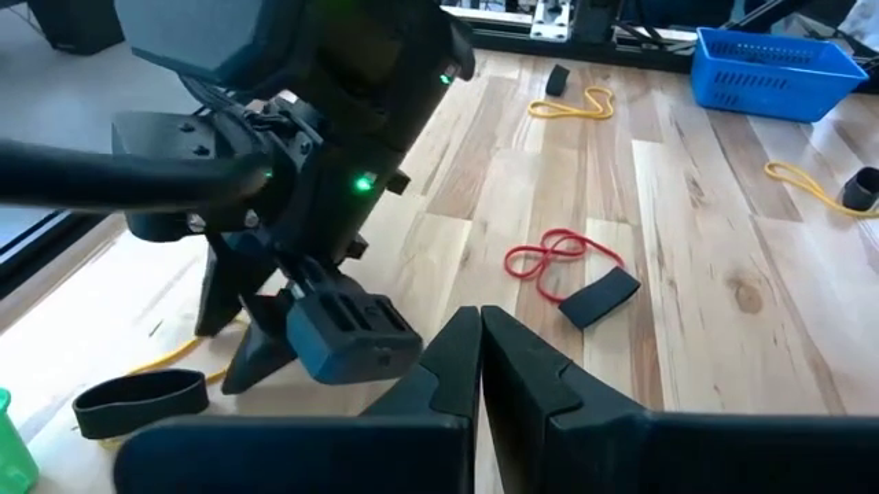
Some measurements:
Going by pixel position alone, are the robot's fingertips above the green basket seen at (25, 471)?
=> Yes.
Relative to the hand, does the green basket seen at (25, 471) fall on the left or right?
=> Relative to the gripper, the green basket seen at (25, 471) is on the left.
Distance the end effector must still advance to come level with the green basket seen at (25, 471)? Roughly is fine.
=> The gripper's remaining advance to be level with the green basket seen at (25, 471) is 0.05 meters.
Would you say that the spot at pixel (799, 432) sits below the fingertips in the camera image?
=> Yes.
